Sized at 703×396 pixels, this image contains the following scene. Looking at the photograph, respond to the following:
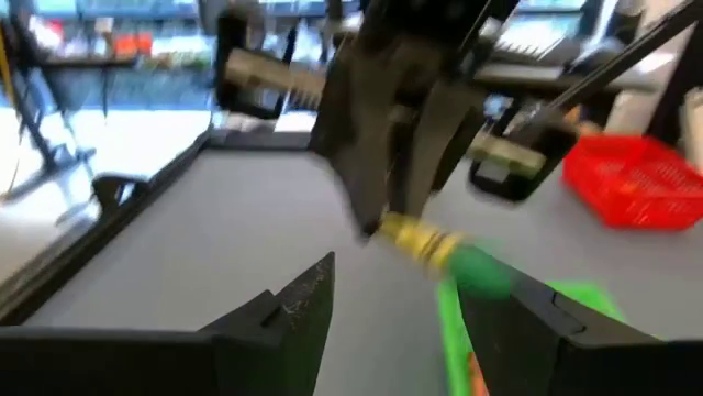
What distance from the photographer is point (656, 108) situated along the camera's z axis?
0.520m

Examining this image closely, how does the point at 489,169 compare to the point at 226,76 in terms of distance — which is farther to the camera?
the point at 489,169

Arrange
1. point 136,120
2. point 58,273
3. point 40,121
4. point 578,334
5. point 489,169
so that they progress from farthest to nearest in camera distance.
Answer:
point 136,120 > point 40,121 > point 58,273 > point 489,169 > point 578,334

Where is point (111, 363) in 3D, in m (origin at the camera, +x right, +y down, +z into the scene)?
(-0.025, 0.016, 0.036)

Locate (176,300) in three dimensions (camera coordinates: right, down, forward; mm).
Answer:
(-160, 89, 317)

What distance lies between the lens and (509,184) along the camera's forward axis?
0.688 feet

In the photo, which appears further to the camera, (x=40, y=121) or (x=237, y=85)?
(x=40, y=121)

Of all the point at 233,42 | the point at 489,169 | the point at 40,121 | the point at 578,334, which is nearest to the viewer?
the point at 578,334

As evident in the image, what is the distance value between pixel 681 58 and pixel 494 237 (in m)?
0.379

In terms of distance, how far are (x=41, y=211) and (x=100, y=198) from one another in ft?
6.953

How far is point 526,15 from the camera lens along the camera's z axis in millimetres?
2720

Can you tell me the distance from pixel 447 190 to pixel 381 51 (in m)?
0.332

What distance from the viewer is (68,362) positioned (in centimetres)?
3.6

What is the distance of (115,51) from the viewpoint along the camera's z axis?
5.969 ft

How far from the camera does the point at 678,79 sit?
490 millimetres

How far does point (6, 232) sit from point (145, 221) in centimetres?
210.0

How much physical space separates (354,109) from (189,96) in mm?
3499

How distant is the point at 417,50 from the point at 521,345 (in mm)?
146

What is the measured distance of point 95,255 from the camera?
1.211 feet

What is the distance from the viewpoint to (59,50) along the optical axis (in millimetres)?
1820

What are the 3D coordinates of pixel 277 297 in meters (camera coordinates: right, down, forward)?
(-0.016, 0.019, 0.071)

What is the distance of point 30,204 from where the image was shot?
2.066m

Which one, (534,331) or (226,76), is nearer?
(534,331)
